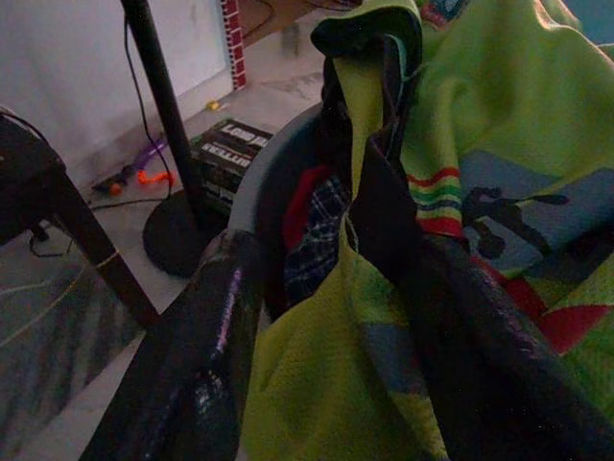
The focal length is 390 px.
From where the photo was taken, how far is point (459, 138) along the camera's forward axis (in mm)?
133

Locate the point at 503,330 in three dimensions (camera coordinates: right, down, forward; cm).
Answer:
(3.1, 1.6, 6.3)

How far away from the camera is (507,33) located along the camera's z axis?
0.140 meters

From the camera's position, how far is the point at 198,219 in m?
0.942

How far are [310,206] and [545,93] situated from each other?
0.146 meters

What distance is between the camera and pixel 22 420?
72.8 cm

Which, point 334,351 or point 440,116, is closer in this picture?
point 334,351

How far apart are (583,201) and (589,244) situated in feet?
0.038

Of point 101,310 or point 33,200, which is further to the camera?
point 101,310

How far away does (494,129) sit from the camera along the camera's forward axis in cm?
13.0

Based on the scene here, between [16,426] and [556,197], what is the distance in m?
0.940

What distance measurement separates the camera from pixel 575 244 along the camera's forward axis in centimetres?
10.0

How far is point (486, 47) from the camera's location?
0.146 meters

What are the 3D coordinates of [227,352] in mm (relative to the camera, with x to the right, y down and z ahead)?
(-13, 20, 63)

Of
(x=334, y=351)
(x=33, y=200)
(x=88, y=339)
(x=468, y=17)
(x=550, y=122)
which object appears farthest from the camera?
(x=88, y=339)

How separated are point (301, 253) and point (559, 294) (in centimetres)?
15.6

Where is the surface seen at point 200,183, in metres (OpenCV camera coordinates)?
(-0.252, -0.107, 0.896)

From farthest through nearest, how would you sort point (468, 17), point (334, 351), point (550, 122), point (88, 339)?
point (88, 339)
point (468, 17)
point (550, 122)
point (334, 351)

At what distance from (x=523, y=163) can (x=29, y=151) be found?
0.589 m

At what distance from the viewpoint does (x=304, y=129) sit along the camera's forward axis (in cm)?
27.0

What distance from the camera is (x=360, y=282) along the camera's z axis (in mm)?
94

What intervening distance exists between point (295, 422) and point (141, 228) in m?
0.973

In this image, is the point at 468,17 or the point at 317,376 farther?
the point at 468,17
